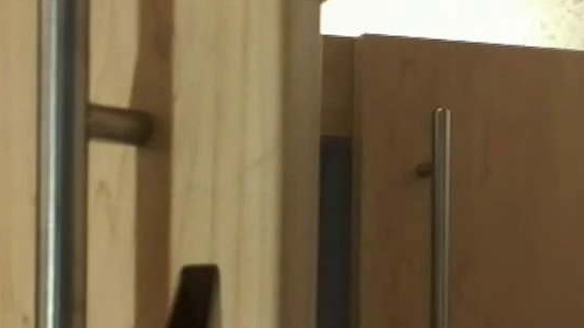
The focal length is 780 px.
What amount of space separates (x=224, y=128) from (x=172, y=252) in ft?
0.12

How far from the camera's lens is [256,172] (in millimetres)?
197

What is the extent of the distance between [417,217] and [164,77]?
0.34 meters

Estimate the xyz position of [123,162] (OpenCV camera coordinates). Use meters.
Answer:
(-0.047, 0.000, 0.220)

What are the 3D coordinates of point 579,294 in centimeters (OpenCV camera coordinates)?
(20.4, 9.3, 55.3)

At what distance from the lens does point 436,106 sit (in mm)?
531

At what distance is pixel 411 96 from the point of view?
0.53m

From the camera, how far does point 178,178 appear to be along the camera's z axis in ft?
0.69

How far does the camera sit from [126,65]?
22.2 cm

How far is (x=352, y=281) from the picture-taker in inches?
20.37

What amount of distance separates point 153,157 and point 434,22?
0.72m

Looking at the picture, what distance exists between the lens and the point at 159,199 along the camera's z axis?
0.21 metres

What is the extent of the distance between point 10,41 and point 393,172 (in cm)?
31.5

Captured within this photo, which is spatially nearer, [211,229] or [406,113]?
[211,229]

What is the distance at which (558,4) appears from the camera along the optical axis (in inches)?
36.61

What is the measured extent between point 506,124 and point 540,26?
425 millimetres

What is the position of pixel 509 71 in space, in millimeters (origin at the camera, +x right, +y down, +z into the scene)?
(150, -64, 548)

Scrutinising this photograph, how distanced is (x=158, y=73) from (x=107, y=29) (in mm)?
24

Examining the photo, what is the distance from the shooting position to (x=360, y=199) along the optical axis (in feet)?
1.68
